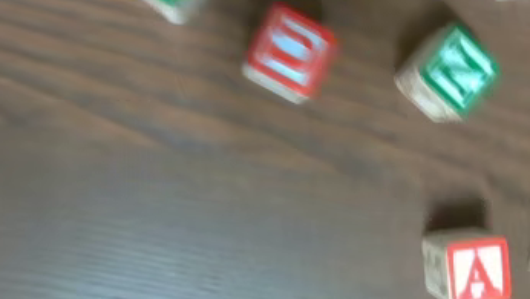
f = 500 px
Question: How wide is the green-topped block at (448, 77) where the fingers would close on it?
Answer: Roughly 3.9 cm

